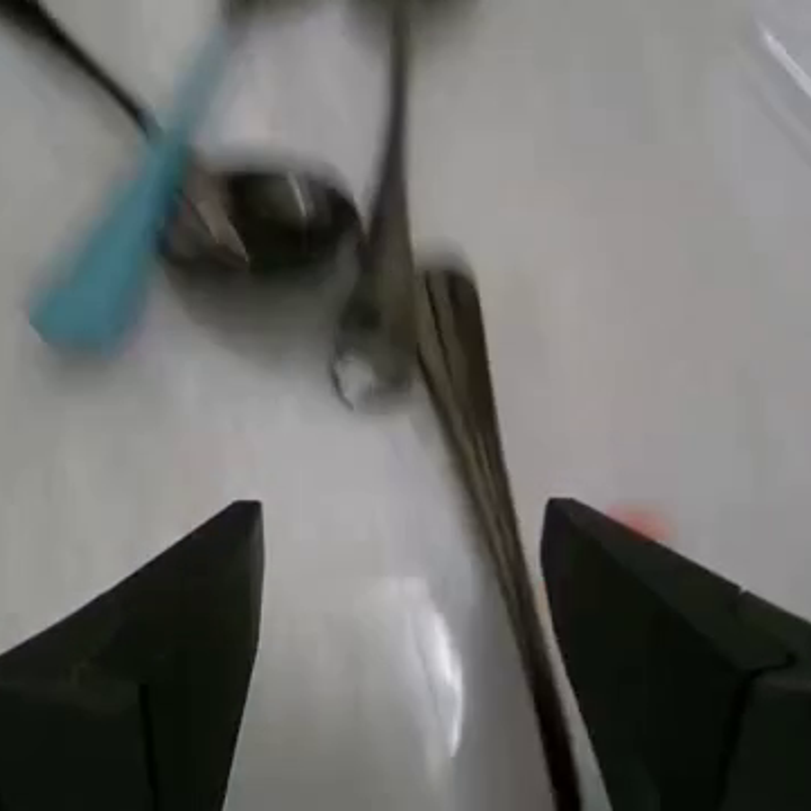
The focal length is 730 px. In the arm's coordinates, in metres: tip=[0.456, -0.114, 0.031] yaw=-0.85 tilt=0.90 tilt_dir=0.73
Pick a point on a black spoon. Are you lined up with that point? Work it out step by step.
Black spoon: pixel (264, 221)
Going straight down, the gripper lands at: (379, 596)
Gap right in the image ≈ -0.023 m
Gap up in the image ≈ 0.074 m
Image right, in the arm's axes = (cos(yaw), sin(yaw)) = (cos(-0.85), sin(-0.85)) = (0.660, -0.751)
Image up, in the arm's axes = (-sin(yaw), cos(yaw)) = (0.751, 0.660)
Move = gap right × image right + gap up × image up = -0.023 × (0.660, -0.751) + 0.074 × (0.751, 0.660) = (0.040, 0.066) m
Goal = tip + move = (0.456, -0.114) + (0.040, 0.066) = (0.496, -0.048) m
Length of the move = √(0.040² + 0.066²) = 0.077 m
Lined up (within 0.02 m)? 0.077 ≥ 0.02, so no
